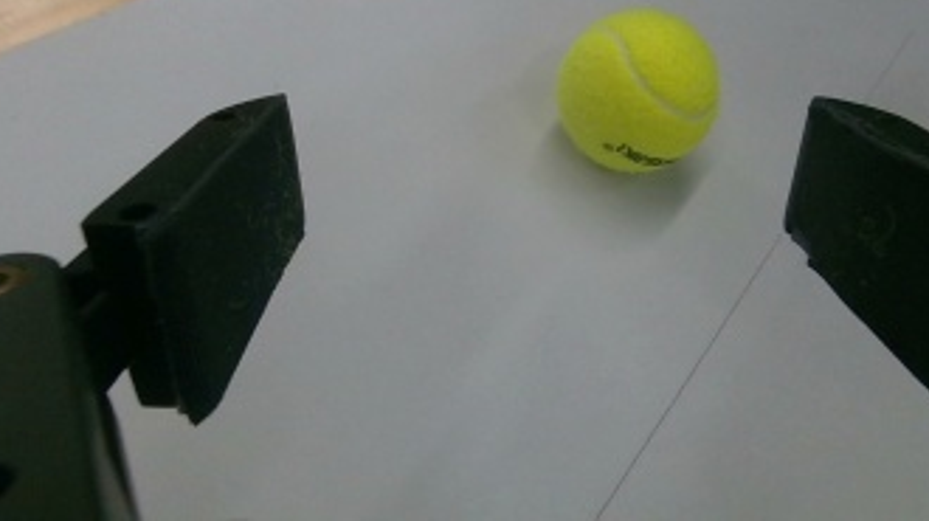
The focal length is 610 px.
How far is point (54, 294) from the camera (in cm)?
6.2
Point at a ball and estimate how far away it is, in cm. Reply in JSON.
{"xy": [637, 88], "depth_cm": 22.3}
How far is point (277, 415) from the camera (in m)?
0.184
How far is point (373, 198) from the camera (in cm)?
24.0
